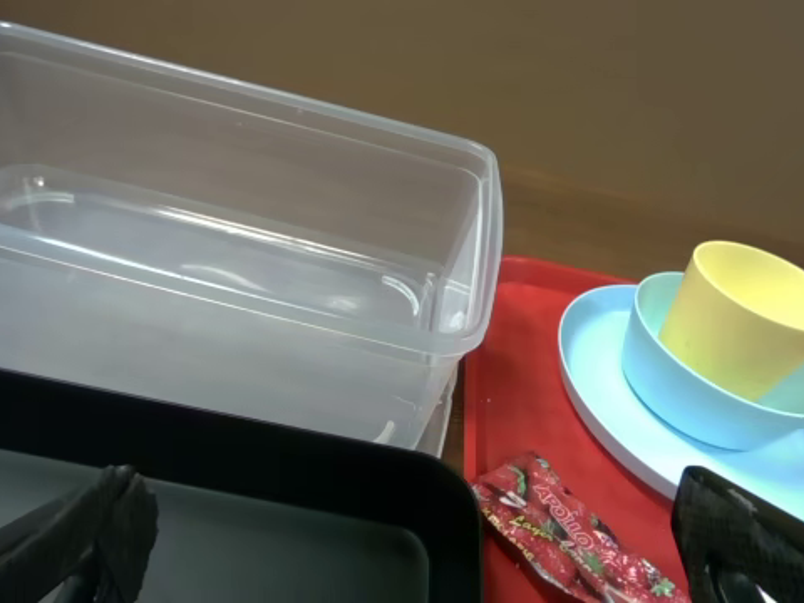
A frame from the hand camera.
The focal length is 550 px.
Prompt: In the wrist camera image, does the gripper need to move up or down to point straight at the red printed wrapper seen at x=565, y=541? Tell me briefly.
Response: Down from the camera's view.

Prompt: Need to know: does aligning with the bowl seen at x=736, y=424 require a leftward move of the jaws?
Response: nope

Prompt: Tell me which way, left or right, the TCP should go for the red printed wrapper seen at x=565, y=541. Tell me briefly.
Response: Looks like right.

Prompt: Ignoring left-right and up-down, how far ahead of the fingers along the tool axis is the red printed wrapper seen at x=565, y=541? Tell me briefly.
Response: 0.095 meters.

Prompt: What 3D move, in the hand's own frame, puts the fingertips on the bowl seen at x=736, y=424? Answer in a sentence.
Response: Shift 0.169 meters to the right, 0.110 meters down and 0.156 meters forward.

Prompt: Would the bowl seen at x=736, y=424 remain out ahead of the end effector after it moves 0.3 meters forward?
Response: nope

